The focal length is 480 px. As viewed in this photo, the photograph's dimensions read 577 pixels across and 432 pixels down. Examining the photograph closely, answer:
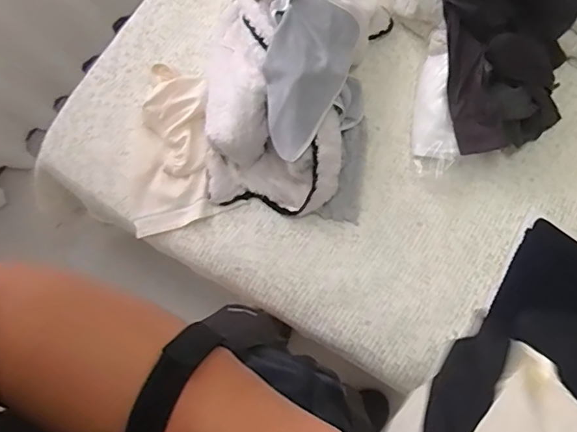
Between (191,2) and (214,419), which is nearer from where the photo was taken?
(214,419)

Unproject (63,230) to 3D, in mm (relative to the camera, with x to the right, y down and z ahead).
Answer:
(-524, 23, 1297)

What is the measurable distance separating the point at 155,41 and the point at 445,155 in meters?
0.677

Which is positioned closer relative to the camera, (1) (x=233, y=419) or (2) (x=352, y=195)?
(1) (x=233, y=419)

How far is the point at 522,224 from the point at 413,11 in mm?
492

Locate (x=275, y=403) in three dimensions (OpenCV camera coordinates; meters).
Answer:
(-0.004, 0.107, 0.301)

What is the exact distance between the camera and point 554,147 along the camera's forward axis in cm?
90.5

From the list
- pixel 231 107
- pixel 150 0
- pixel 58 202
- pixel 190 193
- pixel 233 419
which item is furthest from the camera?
pixel 58 202

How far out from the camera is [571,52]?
90.8 cm

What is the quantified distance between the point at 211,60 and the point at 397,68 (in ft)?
1.308

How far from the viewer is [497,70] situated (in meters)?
0.822

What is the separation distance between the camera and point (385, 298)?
2.971 feet

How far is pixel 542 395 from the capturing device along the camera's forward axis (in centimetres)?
44.5

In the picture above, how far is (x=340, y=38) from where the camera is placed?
34.72 inches

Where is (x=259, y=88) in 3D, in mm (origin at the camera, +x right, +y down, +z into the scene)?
(-48, -226, 848)

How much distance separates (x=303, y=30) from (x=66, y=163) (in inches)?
21.87

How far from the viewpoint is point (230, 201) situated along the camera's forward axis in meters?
0.980

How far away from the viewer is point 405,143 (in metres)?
0.956

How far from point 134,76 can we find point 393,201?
0.607 meters

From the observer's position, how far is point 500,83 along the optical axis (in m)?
0.826

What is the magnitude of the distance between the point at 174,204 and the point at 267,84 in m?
0.314

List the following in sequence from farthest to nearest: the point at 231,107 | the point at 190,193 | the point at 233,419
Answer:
the point at 190,193 > the point at 231,107 > the point at 233,419

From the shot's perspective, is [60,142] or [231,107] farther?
[60,142]
